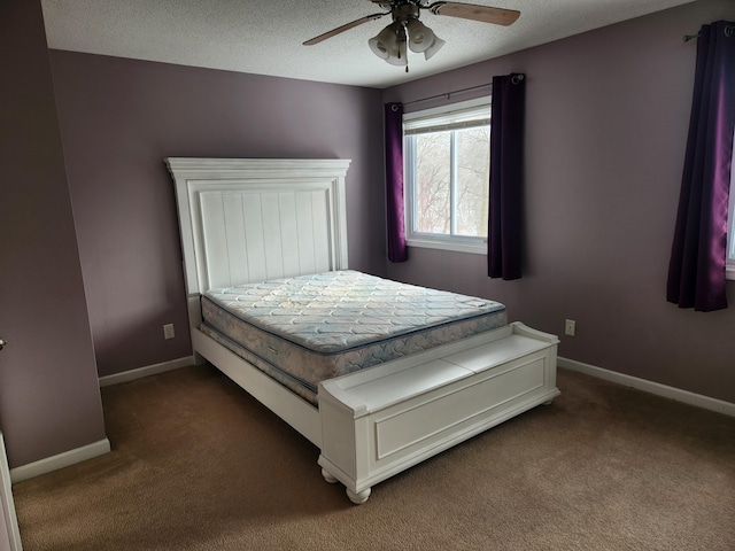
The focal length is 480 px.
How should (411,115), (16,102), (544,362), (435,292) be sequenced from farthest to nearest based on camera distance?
(411,115) > (435,292) > (544,362) > (16,102)

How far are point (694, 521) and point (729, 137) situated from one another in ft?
6.13

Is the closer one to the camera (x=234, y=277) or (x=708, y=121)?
(x=708, y=121)

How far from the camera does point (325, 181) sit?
418 centimetres

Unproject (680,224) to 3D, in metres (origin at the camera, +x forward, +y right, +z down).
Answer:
(2.66, 1.72, -0.28)

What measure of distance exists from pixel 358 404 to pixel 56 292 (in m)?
1.55

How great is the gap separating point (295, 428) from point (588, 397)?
180 centimetres

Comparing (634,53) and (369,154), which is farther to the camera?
(369,154)

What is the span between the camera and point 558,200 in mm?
3342

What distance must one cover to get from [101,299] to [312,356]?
1886 mm

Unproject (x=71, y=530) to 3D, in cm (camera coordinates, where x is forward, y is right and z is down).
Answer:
(196, -120, 104)

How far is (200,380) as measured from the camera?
3434mm

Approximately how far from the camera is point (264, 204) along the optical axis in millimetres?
3865

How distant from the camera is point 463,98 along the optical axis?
383 cm

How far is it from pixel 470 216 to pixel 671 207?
5.15 ft

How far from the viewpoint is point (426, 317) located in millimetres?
2725

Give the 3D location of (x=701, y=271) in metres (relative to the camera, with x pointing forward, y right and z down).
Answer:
(2.58, 1.78, -0.02)

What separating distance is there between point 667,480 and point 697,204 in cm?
142

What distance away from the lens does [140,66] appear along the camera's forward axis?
3275 mm

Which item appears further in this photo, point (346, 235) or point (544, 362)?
point (346, 235)

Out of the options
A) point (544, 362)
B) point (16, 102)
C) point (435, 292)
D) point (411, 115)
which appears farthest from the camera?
point (411, 115)

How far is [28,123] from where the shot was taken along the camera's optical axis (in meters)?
2.16

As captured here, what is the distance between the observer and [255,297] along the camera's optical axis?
332cm
